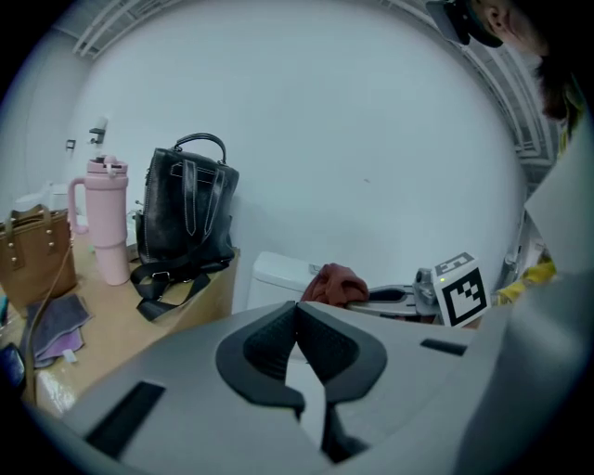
1. Is distance camera to point (344,328) smaller than 4.5 cm?
No.
2. So how far is point (344,328) from point (354,264)? No need to be exact.
Approx. 52 cm.
3. Tell me if point (187,317) is farther away than point (354,264).
No.
4. What's the camera's distance to point (361,150)? No need to be exact.
Approx. 45 cm.
